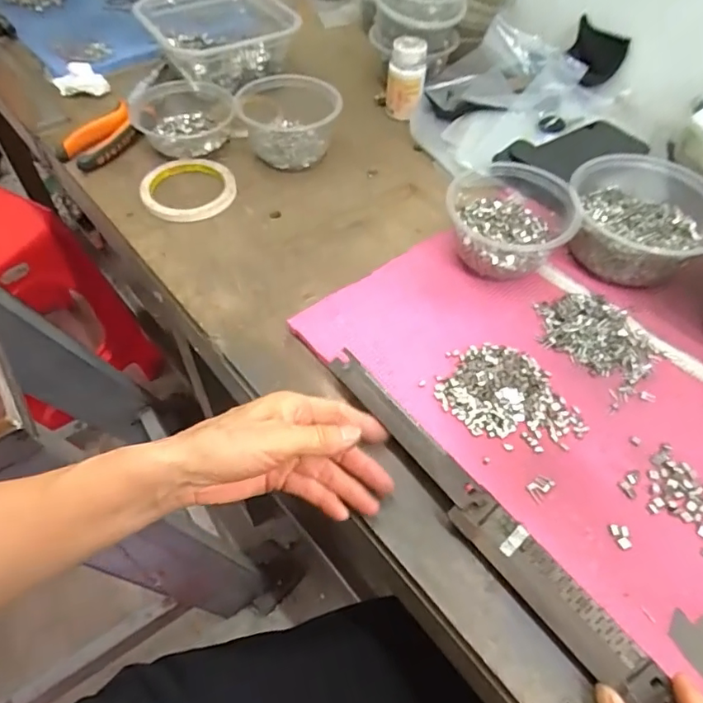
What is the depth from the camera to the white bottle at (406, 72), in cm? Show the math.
Edges: (410, 35), (400, 121)
Physical size parallel to the image plane ≈ 10.5 cm
Apparent size = √((410 - 400)² + (121 - 35)²) = 87 px
Focal length ≈ 520 px
Depth = focal length · physical size / apparent size = 520 · 10.5 / 87 = 62.8 cm
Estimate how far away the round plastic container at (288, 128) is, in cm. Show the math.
Edges: (235, 107), (342, 107)
Physical size parallel to the image plane ≈ 12.4 cm
Apparent size = 342 - 235 = 107 px
Depth = focal length · physical size / apparent size = 520 · 12.4 / 107 = 60.3 cm
